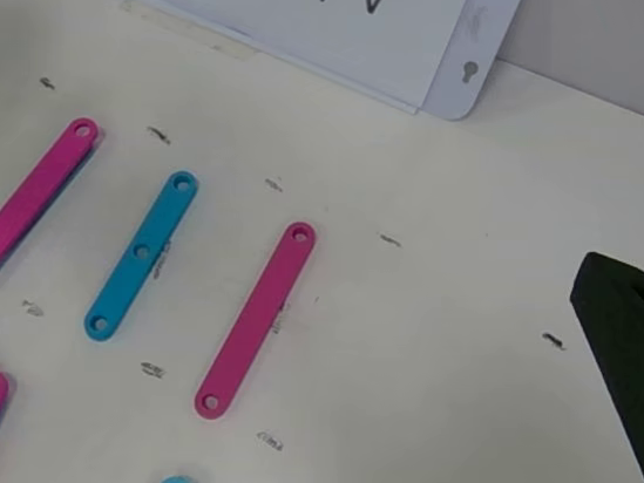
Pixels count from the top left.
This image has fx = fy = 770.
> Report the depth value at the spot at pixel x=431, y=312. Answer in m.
0.442 m.
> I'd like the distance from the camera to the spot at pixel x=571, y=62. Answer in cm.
50.1 cm.
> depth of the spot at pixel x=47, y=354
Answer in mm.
418 mm.
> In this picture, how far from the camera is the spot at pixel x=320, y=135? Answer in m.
0.494 m.
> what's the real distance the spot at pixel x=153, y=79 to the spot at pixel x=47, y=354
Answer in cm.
19.9 cm.
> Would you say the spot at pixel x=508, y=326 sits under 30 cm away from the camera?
No.
